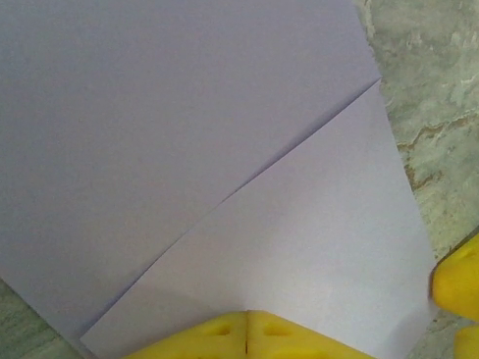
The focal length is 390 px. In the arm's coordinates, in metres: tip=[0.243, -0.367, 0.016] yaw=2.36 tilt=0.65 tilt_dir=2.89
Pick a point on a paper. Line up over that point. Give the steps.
Paper: at (108, 92)
Going straight down, the gripper lands at: (239, 330)
Error right in the picture ≈ -0.029 m
Error up in the picture ≈ 0.055 m
Picture right, in the arm's axes = (cos(yaw), sin(yaw)) = (cos(2.36), sin(2.36)) = (-0.710, 0.704)
Picture up, in the arm's axes = (-sin(yaw), cos(yaw)) = (-0.704, -0.710)
Move = error right × picture right + error up × picture up = -0.029 × (-0.710, 0.704) + 0.055 × (-0.704, -0.710) = (-0.018, -0.059) m
Target = tip + move = (0.243, -0.367) + (-0.018, -0.059) = (0.225, -0.426) m
Length of the move = √((-0.018)² + (-0.059)²) = 0.062 m
Lined up before the move (within 0.02 m)? 0.062 ≥ 0.02, so no
